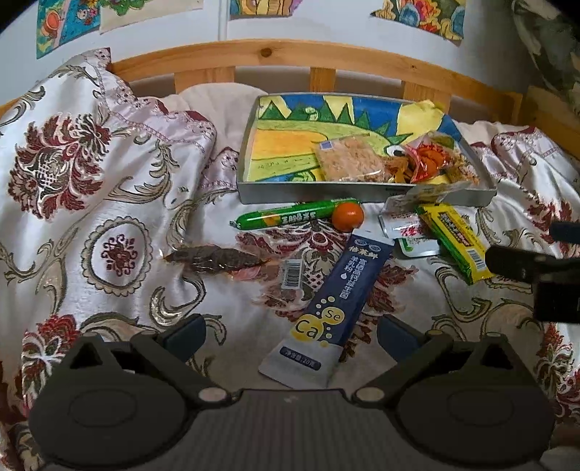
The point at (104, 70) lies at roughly twenty-nine centimetres from the camera.
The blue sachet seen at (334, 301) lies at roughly twenty centimetres from the camera.
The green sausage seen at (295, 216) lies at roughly twenty-eight centimetres from the camera.
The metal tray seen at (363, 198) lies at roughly thirty centimetres from the camera.
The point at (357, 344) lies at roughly eighteen centimetres from the camera.
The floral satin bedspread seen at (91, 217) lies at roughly nineteen centimetres from the camera.
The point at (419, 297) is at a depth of twenty-one centimetres.
